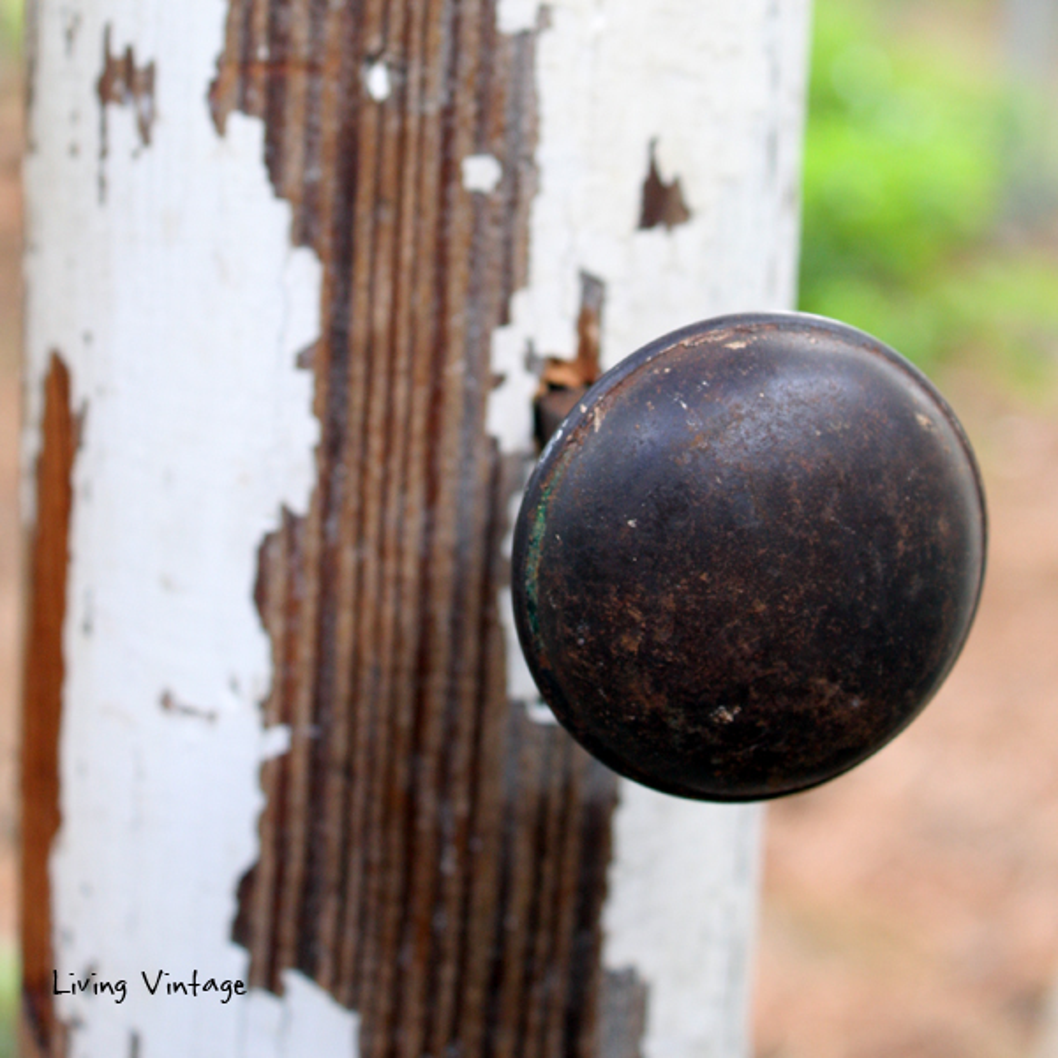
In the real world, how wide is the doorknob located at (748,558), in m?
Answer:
0.057 m
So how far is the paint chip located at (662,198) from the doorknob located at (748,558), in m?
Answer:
0.058 m
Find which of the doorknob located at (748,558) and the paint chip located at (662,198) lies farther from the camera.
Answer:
the paint chip
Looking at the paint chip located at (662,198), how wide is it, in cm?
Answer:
0.6 cm
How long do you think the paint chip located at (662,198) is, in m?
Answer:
0.012 m
